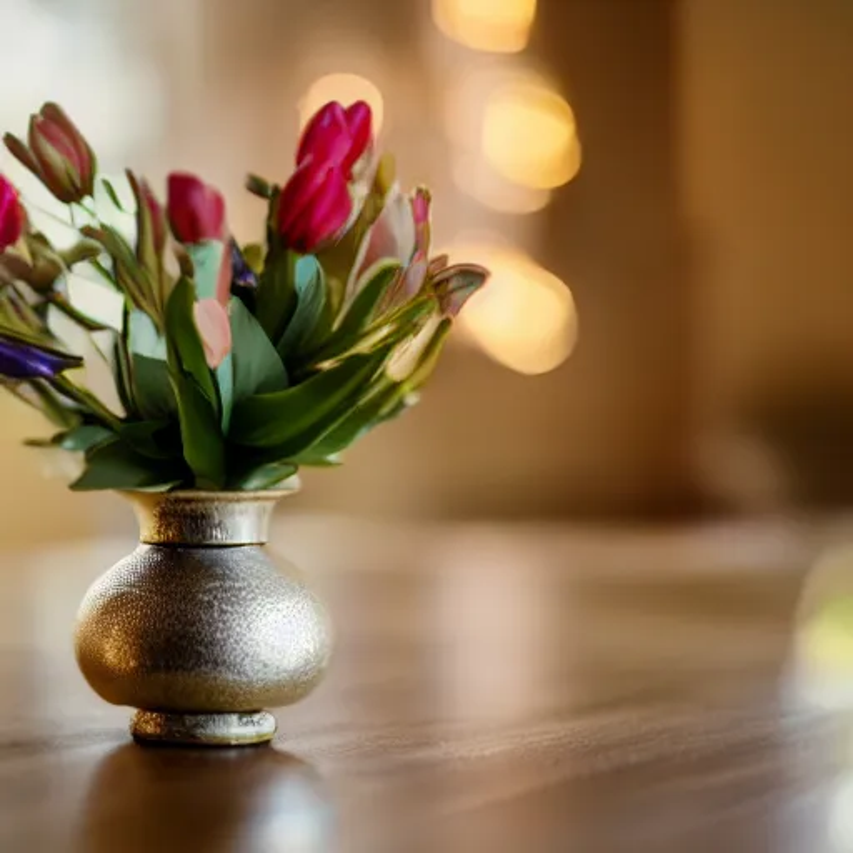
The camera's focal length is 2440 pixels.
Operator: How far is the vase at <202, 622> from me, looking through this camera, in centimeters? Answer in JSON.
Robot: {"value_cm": 132.2}
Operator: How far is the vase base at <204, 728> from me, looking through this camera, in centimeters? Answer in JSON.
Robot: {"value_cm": 135.1}
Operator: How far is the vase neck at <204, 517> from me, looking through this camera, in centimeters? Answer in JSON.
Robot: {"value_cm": 135.0}
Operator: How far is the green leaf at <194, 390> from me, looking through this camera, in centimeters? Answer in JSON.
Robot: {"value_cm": 129.2}
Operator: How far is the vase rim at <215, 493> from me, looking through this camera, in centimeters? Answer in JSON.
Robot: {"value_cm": 134.5}
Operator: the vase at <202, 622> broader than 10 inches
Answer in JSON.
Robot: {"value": false}
